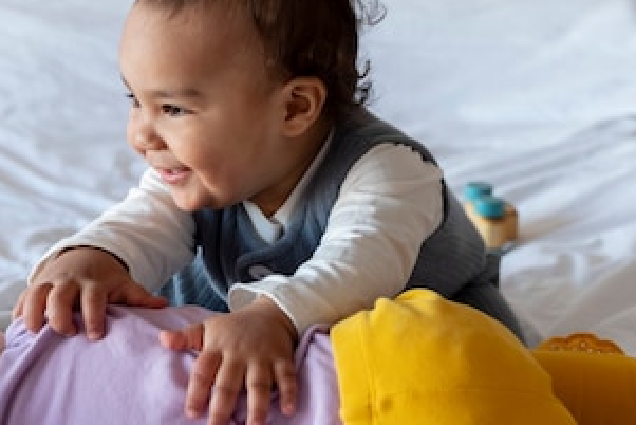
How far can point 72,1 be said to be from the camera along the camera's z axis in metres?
2.02

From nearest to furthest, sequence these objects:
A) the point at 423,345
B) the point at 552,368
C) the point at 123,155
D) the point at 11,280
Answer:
the point at 423,345, the point at 552,368, the point at 11,280, the point at 123,155

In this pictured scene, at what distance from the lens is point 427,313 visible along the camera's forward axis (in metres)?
0.93

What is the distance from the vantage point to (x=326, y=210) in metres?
1.15

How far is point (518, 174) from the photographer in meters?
1.75

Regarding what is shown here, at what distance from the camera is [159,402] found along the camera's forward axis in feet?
3.07

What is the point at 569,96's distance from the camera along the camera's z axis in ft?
6.20

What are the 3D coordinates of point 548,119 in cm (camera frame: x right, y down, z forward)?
(32, -13, 188)

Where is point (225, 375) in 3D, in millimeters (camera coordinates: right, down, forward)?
(-64, 111, 930)

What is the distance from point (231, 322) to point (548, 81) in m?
1.06

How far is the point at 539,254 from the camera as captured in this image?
1.51 m

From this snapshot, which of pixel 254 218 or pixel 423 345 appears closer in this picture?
pixel 423 345

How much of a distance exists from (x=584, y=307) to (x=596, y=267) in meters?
0.09

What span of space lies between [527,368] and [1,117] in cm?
109

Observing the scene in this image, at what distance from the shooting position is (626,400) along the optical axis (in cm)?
108

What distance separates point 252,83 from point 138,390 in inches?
10.6

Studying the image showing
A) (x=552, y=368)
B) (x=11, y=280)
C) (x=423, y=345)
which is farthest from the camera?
(x=11, y=280)

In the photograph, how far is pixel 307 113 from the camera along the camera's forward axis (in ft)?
3.67

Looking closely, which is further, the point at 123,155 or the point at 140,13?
the point at 123,155

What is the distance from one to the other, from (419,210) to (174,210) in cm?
23

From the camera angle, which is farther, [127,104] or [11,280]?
[127,104]

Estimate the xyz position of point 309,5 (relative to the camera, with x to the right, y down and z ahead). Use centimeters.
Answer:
(-1, -17, 109)

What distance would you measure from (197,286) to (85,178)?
45 centimetres
